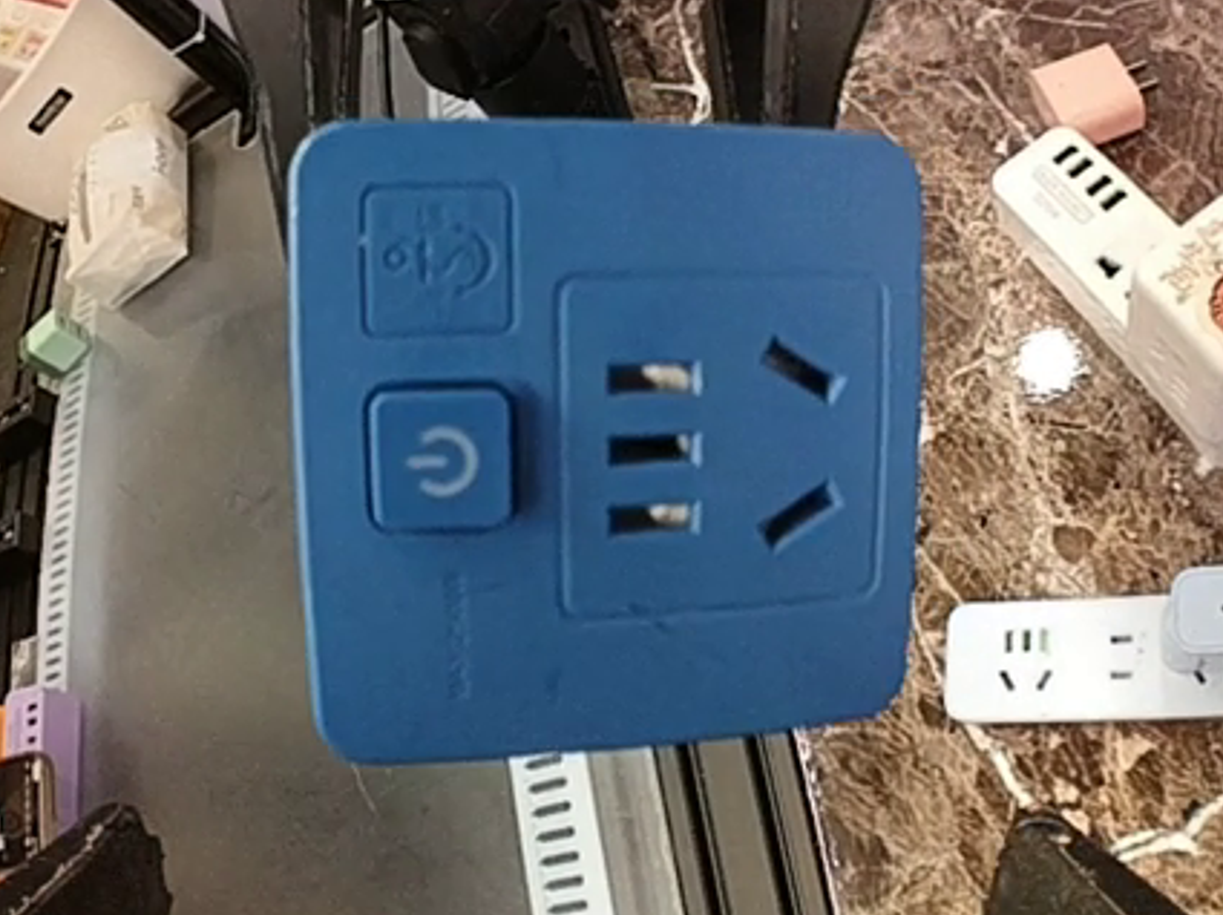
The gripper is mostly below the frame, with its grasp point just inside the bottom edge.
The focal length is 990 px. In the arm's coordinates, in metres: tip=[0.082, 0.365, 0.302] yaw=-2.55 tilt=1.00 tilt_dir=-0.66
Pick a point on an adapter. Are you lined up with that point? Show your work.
Adapter: pixel (608, 375)
Spot straight below the gripper: (927, 841)
Error right in the picture ≈ 0.016 m, after correcting for the viewing angle (in raw pixels, the point is left of the landing spot)
Error up in the picture ≈ 0.043 m
Picture right, in the arm's axes = (cos(yaw), sin(yaw)) = (cos(-2.55), sin(-2.55)) = (-0.830, -0.558)
Picture up, in the arm's axes = (-sin(yaw), cos(yaw)) = (0.558, -0.830)
Move = error right × picture right + error up × picture up = 0.016 × (-0.830, -0.558) + 0.043 × (0.558, -0.830) = (0.011, -0.045) m
Goal = tip + move = (0.082, 0.365) + (0.011, -0.045) = (0.093, 0.320) m
Distance to move = √(0.011² + (-0.045)²) = 0.046 m
Lined up (within 0.02 m)? 0.046 ≥ 0.02, so no
